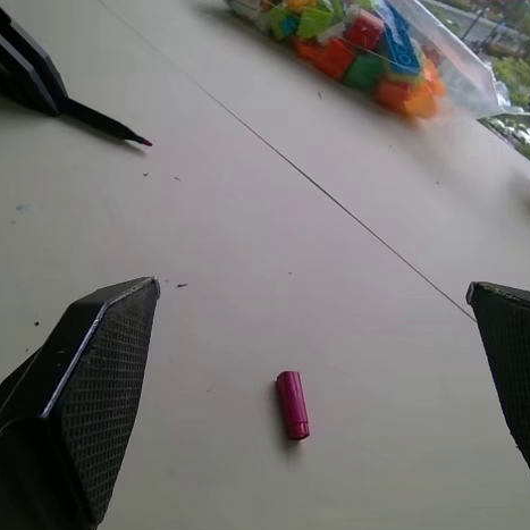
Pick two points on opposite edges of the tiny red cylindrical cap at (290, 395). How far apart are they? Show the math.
Real size ≈ 3.3 cm
Opposite edges: (285, 371), (301, 439)
Apparent size = √((301 − 285)² + (439 − 371)²) = 70 px
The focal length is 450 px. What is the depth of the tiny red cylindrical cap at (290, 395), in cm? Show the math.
Depth = focal length × real size ÷ apparent size = 450 × 3.3 ÷ 70 = 21.2 cm
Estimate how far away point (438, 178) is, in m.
0.456
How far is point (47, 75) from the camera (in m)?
0.280
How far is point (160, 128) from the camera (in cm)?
32.4
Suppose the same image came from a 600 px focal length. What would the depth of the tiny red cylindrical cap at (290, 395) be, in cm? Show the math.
Depth = focal length × real size ÷ apparent size = 600 × 3.3 ÷ 70 = 28.3 cm
